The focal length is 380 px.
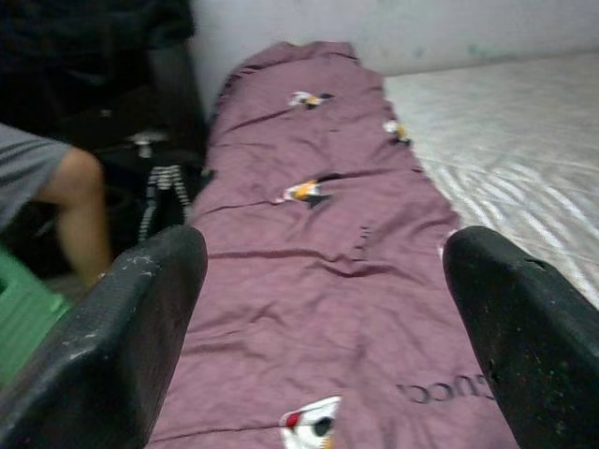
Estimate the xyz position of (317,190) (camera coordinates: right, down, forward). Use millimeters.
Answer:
(26, -61, 695)

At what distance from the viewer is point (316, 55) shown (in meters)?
1.20

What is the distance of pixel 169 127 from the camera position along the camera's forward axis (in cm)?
101.8

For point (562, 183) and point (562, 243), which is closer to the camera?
point (562, 243)

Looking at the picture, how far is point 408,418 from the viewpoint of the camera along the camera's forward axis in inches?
12.54

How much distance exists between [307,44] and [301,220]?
2.754 ft

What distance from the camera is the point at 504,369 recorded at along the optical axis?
0.244 ft

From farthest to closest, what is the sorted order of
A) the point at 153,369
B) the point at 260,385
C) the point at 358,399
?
the point at 260,385
the point at 358,399
the point at 153,369

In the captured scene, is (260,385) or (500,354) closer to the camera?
(500,354)

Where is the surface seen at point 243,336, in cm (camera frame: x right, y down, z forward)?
(-7.0, 13.2, 44.9)

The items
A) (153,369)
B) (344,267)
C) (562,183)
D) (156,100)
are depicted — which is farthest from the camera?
(156,100)

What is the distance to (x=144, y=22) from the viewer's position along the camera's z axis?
0.86 m

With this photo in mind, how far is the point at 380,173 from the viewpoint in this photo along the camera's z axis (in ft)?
2.36

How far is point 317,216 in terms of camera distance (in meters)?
0.63

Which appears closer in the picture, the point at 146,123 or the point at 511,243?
the point at 511,243

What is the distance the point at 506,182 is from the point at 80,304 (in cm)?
75.8

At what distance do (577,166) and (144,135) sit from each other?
3.287ft

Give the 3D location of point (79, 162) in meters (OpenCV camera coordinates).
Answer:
(-0.482, -0.133, 0.814)

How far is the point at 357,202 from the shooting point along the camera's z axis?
64.0cm

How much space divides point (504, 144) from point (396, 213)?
0.40 m

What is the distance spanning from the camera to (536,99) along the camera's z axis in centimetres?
99.5

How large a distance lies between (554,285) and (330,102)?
1041 mm

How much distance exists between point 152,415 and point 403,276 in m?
0.46
